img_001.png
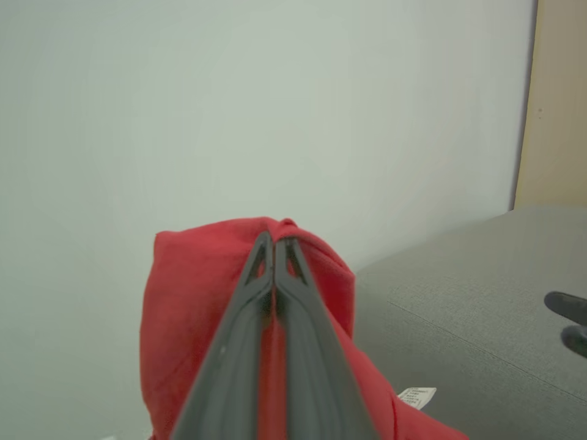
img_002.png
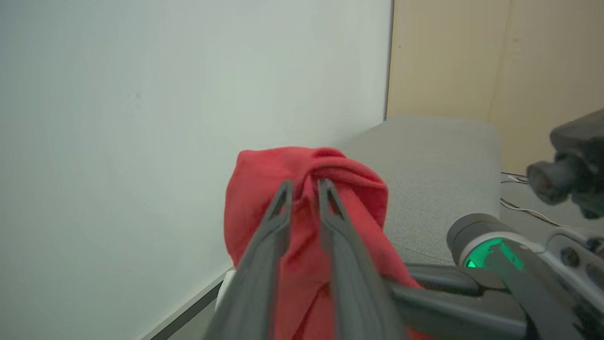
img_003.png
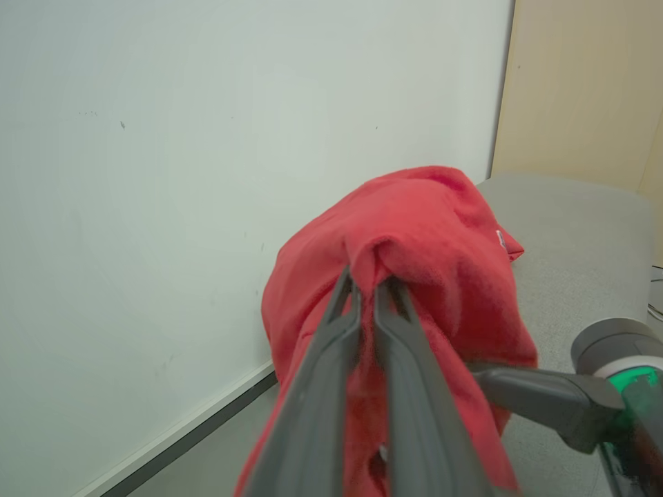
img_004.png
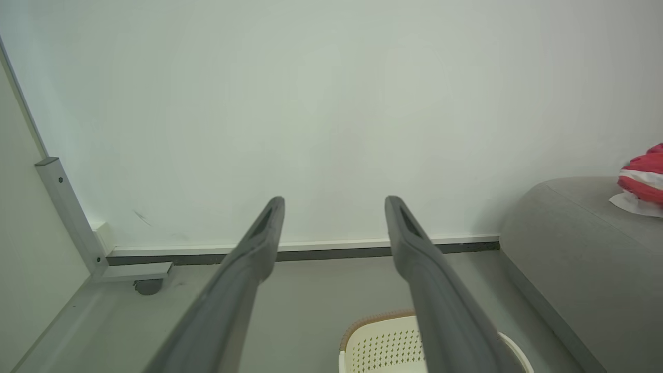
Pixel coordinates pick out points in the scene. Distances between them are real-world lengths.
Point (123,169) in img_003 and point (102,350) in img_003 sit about 27.0cm from each other.
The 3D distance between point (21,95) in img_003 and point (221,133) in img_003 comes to 25.2cm.
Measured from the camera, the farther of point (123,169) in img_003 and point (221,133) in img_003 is point (221,133) in img_003.
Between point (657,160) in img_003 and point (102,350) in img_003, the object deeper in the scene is point (657,160) in img_003.
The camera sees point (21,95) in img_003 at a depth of 39.7cm.
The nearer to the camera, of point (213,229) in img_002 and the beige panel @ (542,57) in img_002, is point (213,229) in img_002.
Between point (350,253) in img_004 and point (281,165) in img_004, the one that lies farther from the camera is point (350,253) in img_004.
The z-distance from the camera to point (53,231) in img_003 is 44.7cm.
